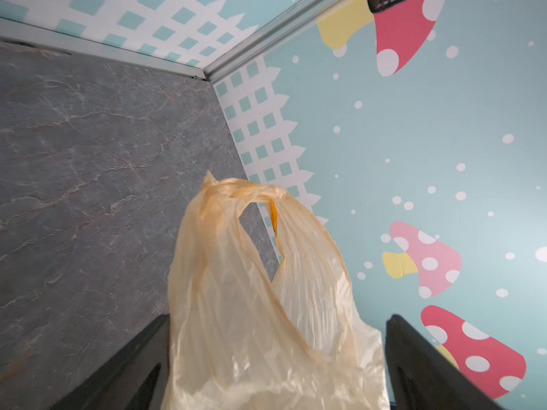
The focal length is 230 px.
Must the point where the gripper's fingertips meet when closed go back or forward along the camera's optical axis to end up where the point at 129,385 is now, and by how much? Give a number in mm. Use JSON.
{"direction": "back", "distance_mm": 27}

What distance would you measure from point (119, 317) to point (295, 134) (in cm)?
46.3

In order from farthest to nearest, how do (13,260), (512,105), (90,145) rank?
(512,105) → (90,145) → (13,260)

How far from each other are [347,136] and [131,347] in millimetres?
522

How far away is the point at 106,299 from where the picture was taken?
10.67 inches

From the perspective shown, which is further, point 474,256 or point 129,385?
point 474,256

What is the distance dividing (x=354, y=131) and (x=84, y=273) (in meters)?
0.51

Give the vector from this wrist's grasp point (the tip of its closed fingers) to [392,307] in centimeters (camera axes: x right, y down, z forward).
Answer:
(31.1, 20.2, 50.6)

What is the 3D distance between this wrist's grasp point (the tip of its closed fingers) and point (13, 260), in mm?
265

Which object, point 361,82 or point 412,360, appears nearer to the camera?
point 412,360

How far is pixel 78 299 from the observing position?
249 mm

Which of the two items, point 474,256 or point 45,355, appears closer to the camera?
point 45,355

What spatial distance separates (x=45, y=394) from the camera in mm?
217

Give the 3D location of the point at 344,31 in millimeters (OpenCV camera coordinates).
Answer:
(145, -330, 453)

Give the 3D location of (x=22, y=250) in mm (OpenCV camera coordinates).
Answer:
(-235, 40, 222)

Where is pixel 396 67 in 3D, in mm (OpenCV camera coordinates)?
(243, -253, 439)

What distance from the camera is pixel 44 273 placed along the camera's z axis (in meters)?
0.23

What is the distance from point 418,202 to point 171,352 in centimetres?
54.6

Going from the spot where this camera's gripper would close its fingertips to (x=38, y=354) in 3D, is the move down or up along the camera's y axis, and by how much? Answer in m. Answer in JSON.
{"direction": "down", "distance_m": 0.079}

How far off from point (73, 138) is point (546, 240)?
794mm

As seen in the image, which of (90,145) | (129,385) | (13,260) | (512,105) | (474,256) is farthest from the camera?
(474,256)

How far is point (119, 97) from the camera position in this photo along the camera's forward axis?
13.19 inches

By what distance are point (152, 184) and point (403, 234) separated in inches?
20.88

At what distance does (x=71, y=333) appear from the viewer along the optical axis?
239mm

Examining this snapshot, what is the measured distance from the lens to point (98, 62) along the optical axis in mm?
319

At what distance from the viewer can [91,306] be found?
0.847ft

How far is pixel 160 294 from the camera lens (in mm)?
327
